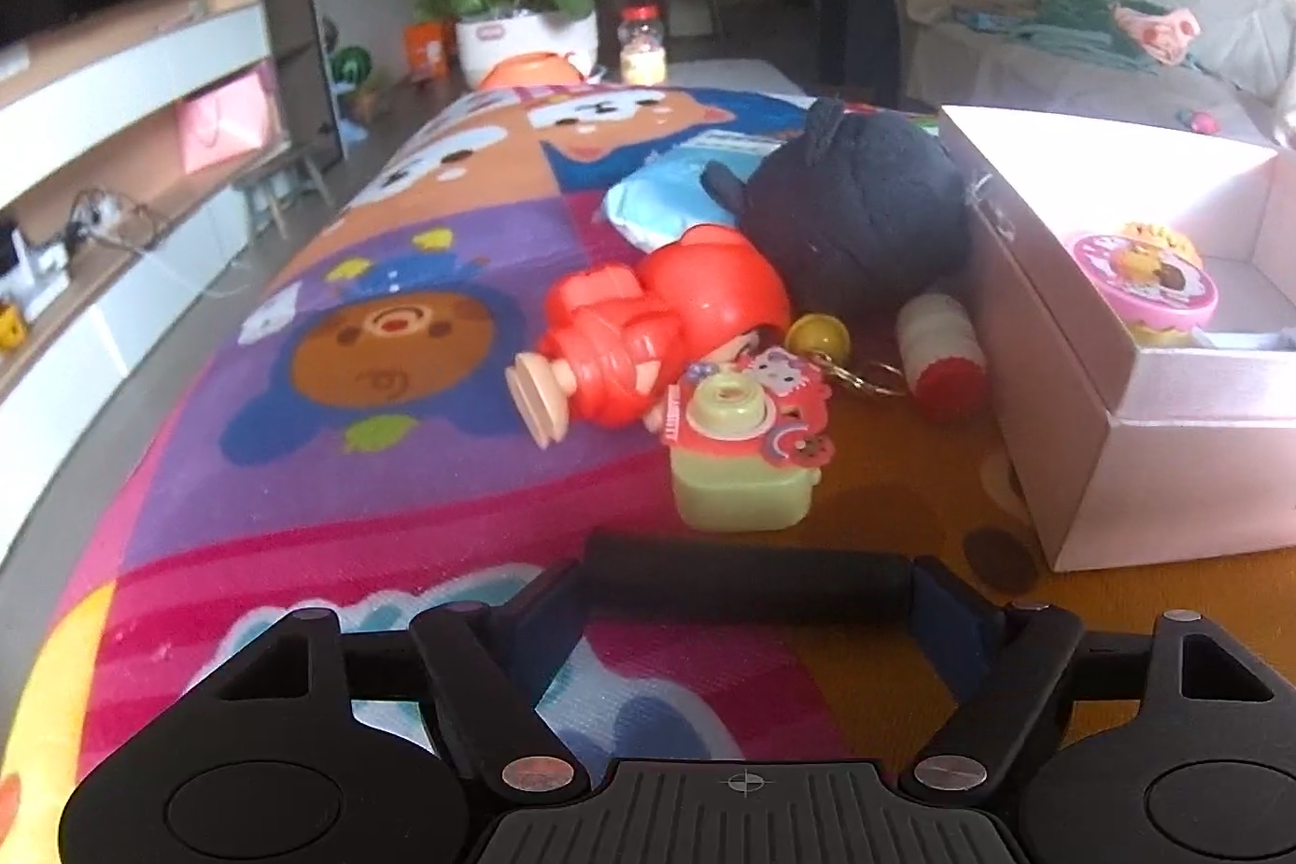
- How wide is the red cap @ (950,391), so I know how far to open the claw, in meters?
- 0.022 meters
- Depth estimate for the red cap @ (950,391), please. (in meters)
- 0.206 meters
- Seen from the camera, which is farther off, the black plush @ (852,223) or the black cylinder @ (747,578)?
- The black plush
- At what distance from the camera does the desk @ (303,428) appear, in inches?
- 8.1 inches
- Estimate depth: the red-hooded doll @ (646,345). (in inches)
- 7.5 inches
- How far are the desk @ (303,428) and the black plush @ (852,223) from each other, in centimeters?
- 19.7 centimeters
